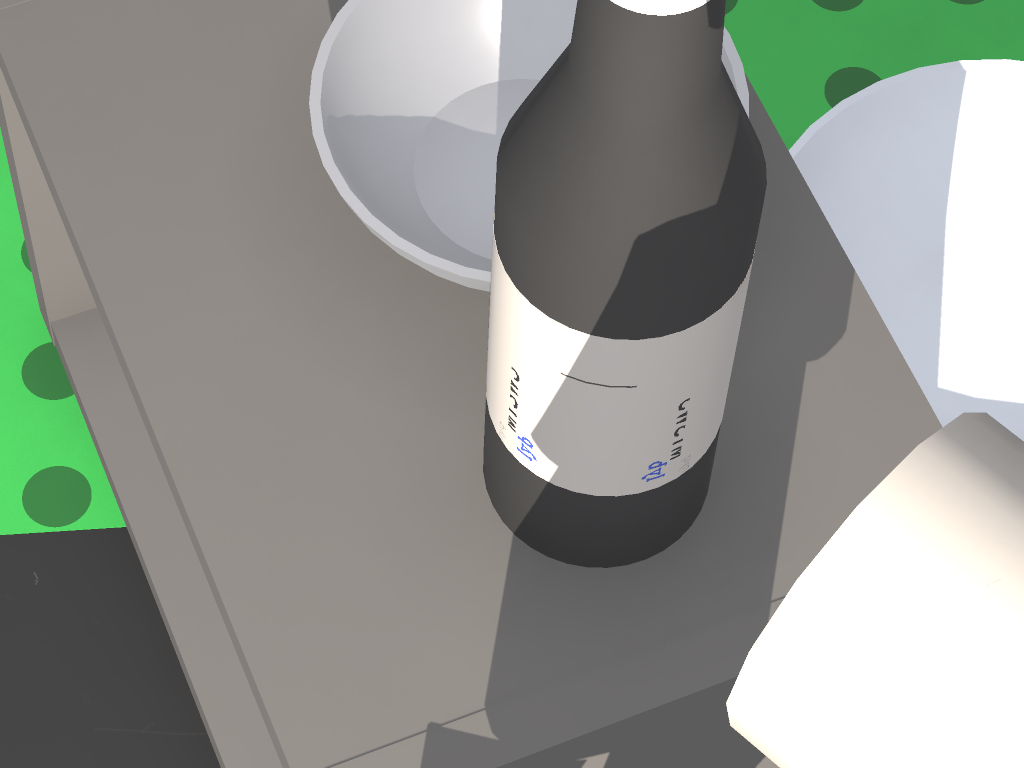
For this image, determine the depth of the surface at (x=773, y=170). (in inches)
31.5 inches.
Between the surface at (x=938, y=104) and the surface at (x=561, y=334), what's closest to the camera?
The surface at (x=561, y=334).
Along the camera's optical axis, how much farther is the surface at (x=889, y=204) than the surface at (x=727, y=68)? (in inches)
9.2 inches.
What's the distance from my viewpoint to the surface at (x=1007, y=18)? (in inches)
41.8 inches.
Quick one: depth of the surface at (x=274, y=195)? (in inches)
31.1 inches.
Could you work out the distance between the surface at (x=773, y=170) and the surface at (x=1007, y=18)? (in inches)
11.6 inches.
